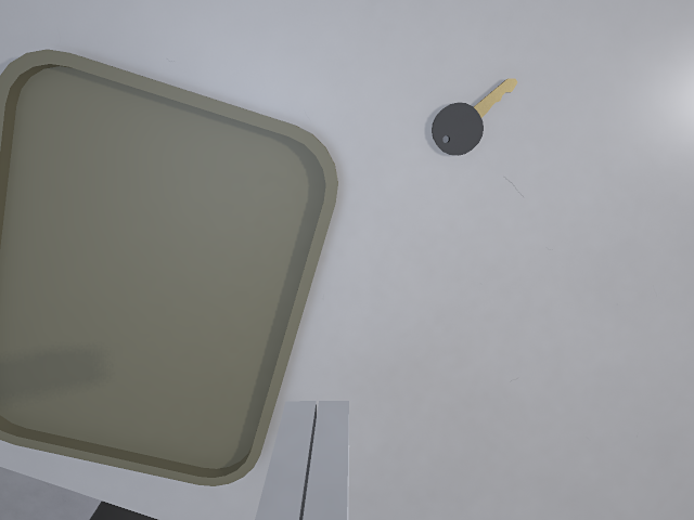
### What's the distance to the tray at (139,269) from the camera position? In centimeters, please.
25.8

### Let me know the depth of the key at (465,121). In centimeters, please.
23.9

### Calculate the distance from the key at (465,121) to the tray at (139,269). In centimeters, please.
19.8

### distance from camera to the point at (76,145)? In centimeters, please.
24.0

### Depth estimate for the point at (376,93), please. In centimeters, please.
23.8

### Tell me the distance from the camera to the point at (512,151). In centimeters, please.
24.7

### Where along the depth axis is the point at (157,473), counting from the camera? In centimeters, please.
28.5

